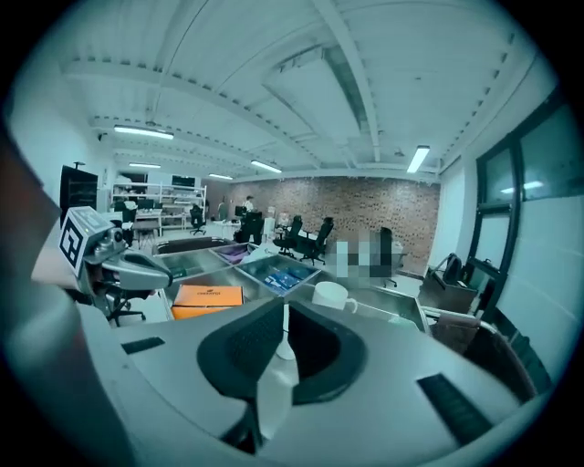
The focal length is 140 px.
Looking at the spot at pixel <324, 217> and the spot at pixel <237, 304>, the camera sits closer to the spot at pixel <237, 304>.
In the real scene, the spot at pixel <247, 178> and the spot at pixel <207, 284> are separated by six hundred twenty-seven centimetres, point to point.
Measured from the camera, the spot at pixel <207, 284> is thirty-six centimetres away.
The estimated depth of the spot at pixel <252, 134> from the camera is two hundred seventy-four centimetres.
